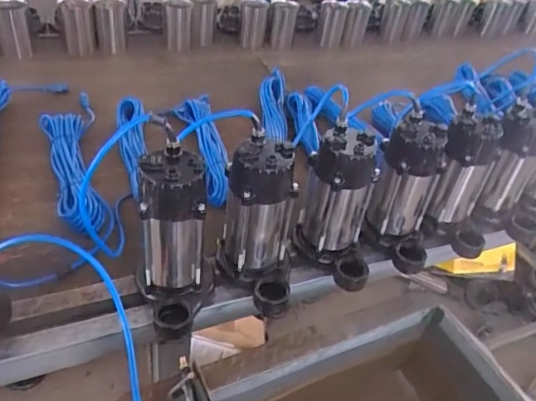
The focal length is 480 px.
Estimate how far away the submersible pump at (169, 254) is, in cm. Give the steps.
Opposite edges: (167, 145), (179, 339)
True size: about 27.3 cm
Size in pixels = sqrt((179 - 167)^2 + (339 - 145)^2) = 194 px
Depth = focal length * true size / size in pixels = 480 * 27.3 / 194 = 67.5 cm
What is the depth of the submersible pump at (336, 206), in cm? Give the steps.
Opposite edges: (353, 128), (338, 286)
True size: about 25.8 cm
Size in pixels = sqrt((353 - 338)^2 + (286 - 128)^2) = 159 px
Depth = focal length * true size / size in pixels = 480 * 25.8 / 159 = 77.9 cm
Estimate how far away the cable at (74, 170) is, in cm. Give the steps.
Opposite edges: (52, 114), (84, 232)
True size: about 23.8 cm
Size in pixels = sqrt((84 - 52)^2 + (232 - 114)^2) = 122 px
Depth = focal length * true size / size in pixels = 480 * 23.8 / 122 = 93.6 cm
